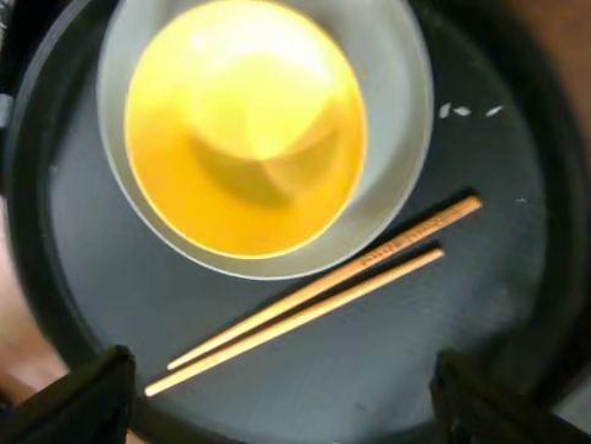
Q1. Are the camera and the grey-green plate at (402, 74) separated by more than 10 centimetres?
A1. Yep.

Q2. The yellow bowl at (248, 130) and the spot at (30, 259): which of them is farther from the lens?
A2. spot at (30, 259)

Q3. depth of the spot at (22, 230)
(in centimetres)
A3. 28.4

Q4. From the camera, how far is the chopsticks at (312, 313)? (in centimetres)
A4. 26.0

Q5. Is the large round black tray at (482, 333) nearer than 50 centimetres to the camera or not?
A5. Yep.

Q6. Report the depth value at the spot at (193, 170). (in centimetres)
A6. 23.3

Q7. How far from the camera would you say the spot at (40, 146) is? (in centimetres)
A7. 27.1

Q8. what is distance of the spot at (586, 345) to the camera
(in centimetres)
A8. 23.3

